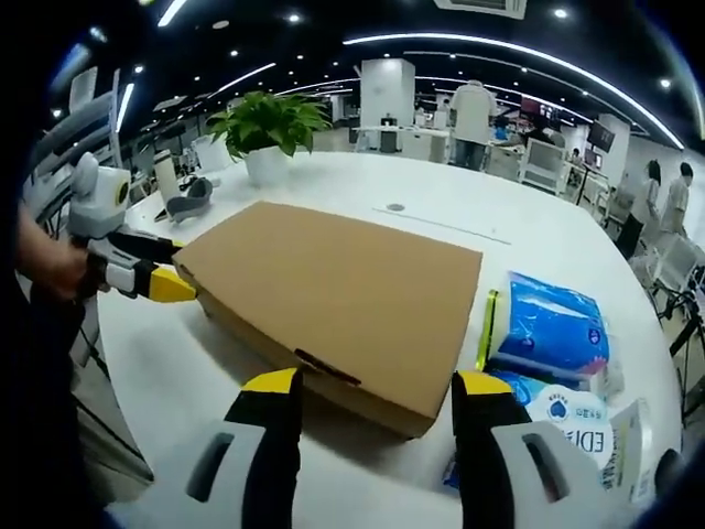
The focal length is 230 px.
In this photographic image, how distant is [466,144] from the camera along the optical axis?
219.7cm

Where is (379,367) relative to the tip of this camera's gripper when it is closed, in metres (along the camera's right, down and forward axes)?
(-0.007, -0.009, -0.025)

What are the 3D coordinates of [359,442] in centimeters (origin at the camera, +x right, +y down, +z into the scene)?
(-0.9, 13.8, 14.7)

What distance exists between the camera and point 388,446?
144 millimetres

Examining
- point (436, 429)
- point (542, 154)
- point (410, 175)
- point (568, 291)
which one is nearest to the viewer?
point (436, 429)

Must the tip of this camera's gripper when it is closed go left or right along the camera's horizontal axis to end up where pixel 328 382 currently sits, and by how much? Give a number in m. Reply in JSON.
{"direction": "left", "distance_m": 0.033}

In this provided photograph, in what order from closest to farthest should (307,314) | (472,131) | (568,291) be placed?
(307,314)
(568,291)
(472,131)

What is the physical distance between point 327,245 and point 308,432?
159 mm

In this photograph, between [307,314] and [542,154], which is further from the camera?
[542,154]

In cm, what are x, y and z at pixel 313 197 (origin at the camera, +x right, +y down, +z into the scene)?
(-14.3, -17.7, 54.6)

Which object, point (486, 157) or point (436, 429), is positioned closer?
point (436, 429)

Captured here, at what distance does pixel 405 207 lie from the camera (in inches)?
19.45

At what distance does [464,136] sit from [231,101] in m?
6.640

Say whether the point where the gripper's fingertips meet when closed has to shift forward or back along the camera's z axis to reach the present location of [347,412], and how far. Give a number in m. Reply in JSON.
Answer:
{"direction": "forward", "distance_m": 0.040}

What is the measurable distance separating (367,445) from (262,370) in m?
0.122

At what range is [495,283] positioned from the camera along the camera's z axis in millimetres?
297

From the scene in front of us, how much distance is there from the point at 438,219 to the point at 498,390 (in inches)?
16.04

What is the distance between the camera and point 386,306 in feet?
0.438

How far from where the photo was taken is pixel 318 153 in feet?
3.562

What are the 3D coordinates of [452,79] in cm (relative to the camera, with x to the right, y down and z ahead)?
(214.6, -499.5, 431.5)

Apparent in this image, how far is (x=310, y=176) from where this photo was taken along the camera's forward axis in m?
0.708

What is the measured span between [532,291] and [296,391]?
22.7 centimetres

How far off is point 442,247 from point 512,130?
19.414 ft

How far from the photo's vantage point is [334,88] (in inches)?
192.55

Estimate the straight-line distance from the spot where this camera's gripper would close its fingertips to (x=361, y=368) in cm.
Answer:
3.1

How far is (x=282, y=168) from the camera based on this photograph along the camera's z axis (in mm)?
655

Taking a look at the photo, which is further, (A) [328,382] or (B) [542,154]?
(B) [542,154]
